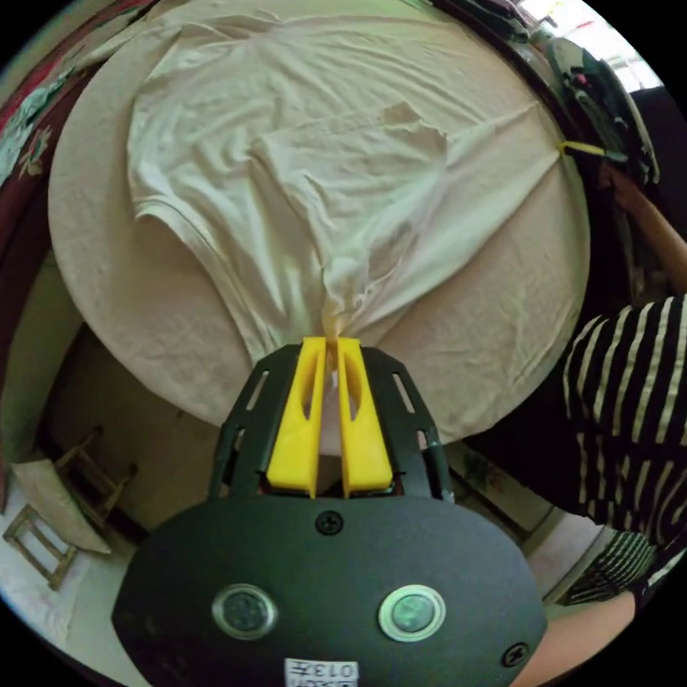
Farther one, the spot at pixel (245, 151) or the spot at pixel (451, 351)? Answer: spot at pixel (451, 351)
Could you figure out which of the spot at pixel (152, 384) and the spot at pixel (176, 207) is farther away? Answer: spot at pixel (152, 384)
Give the depth of the spot at pixel (466, 340) relative to the camera. Give it in mm. Roughly is fine. Leave out the unit. Answer: 268
